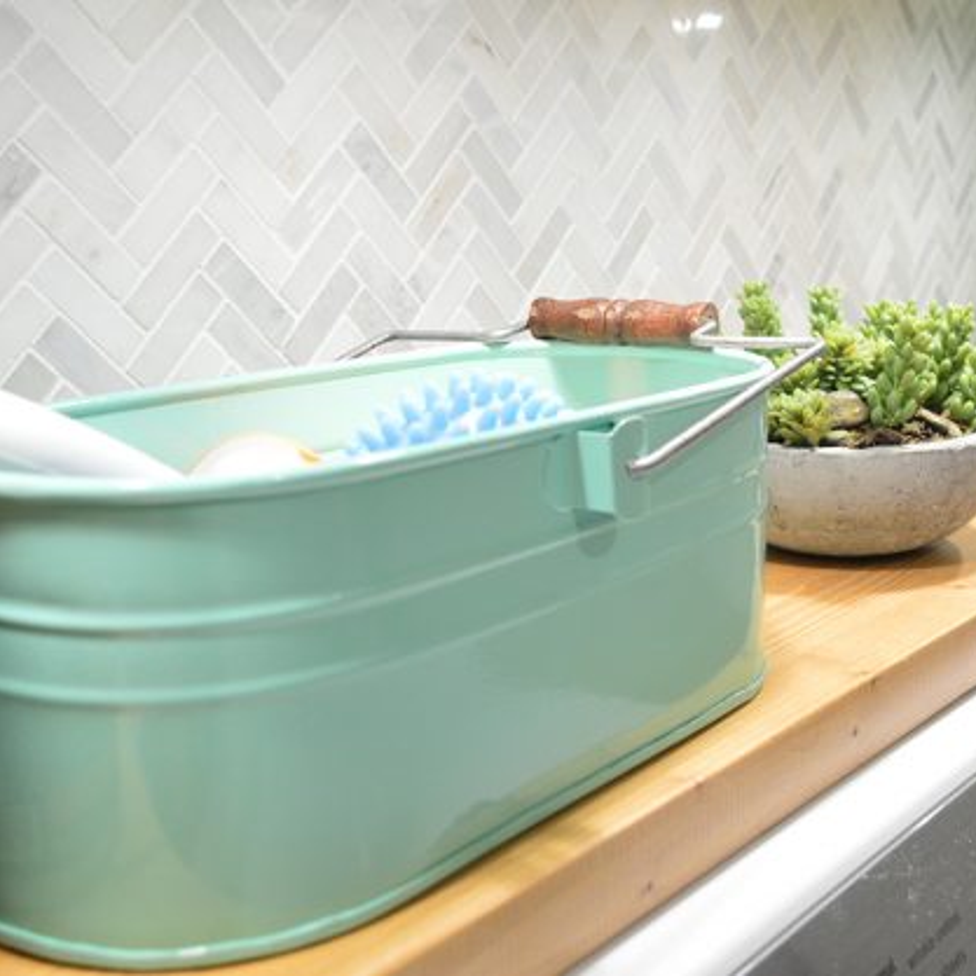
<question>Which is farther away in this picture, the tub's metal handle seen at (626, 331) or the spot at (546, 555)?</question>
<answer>The tub's metal handle seen at (626, 331) is the more distant one.</answer>
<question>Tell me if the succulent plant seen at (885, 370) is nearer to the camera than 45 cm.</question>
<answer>no</answer>
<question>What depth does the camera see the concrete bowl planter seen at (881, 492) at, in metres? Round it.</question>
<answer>0.94 m or so.</answer>
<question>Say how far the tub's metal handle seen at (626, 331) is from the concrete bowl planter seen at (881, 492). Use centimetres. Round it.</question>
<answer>Estimated: 17 cm.</answer>
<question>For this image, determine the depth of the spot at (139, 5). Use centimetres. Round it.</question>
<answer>It's roughly 86 cm from the lens.</answer>
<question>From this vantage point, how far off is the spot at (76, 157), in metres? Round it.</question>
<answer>Estimated at 0.85 m.</answer>
